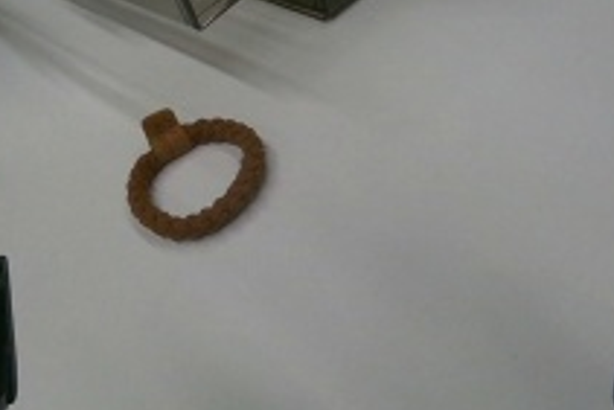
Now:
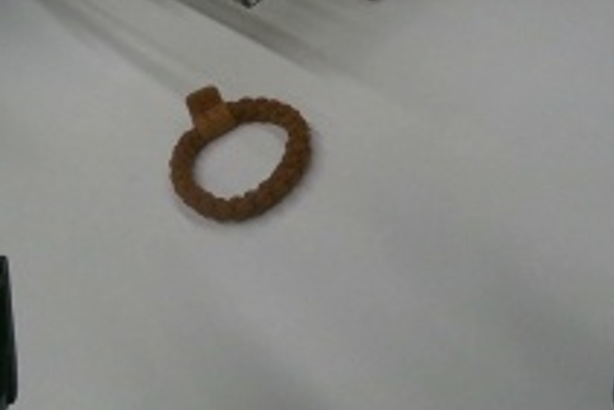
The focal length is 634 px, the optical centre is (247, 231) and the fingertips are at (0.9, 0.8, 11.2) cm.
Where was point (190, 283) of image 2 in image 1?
[148, 302]
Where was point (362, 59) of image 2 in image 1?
[316, 78]
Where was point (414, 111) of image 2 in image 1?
[368, 125]
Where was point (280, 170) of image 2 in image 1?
[235, 186]
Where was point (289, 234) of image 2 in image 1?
[248, 249]
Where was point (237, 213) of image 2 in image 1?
[193, 231]
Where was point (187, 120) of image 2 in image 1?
[144, 143]
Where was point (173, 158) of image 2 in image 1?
[130, 181]
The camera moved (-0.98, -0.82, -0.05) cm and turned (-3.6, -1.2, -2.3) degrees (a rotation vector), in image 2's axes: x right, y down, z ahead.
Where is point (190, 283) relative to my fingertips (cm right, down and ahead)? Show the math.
In image 1: (148, 302)
Lens distortion: small
Corrected for the turn = (148, 302) rotated by (3.6, 1.2, 2.3) degrees = (160, 258)
Shift in x = 160 - 190 = -30 px
Pixels from centre = 160 - 247 = -87 px
Depth = (focal length * move right - pixels from centre * move ahead) / shift = (634 * (-0.98) - (-87) * (-0.05)) / (-30) = (-621.32 - 4.35) / (-30) = -625.67 / (-30) = 20.9 cm
Right of the camera = (x - centre x) * depth / focal length = (190 - 247) * 20.9 / 634 = -1.9 cm
Down from the camera = (y - centre y) * depth / focal length = (283 - 231) * 20.9 / 634 = 1.7 cm
Offset = (right, down, depth) - fingertips = (-1.9, 1.7, 20.9) - (0.9, 0.8, 11.2) = (-2.8, 0.9, 9.7) cm
Between the fingers? no
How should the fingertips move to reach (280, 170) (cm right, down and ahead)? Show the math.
In image 1: (235, 186)
Lens distortion: small
Corrected for the turn = (235, 186) rotated by (3.6, 1.2, 2.3) degrees = (251, 146)
Shift in x = 251 - 280 = -29 px
Pixels from centre = 251 - 247 = 4 px
Depth = (focal length * move right - pixels from centre * move ahead) / shift = (634 * (-0.98) - 4 * (-0.05)) / (-29) = (-621.32 - (-0.2)) / (-29) = -621.12 / (-29) = 21.4 cm
Right of the camera = (x - centre x) * depth / focal length = (280 - 247) * 21.4 / 634 = 1.1 cm
Down from the camera = (y - centre y) * depth / focal length = (170 - 231) * 21.4 / 634 = -2.1 cm
Offset = (right, down, depth) - fingertips = (1.1, -2.1, 21.4) - (0.9, 0.8, 11.2) = (0.2, -2.9, 10.2) cm
Between the fingers? no
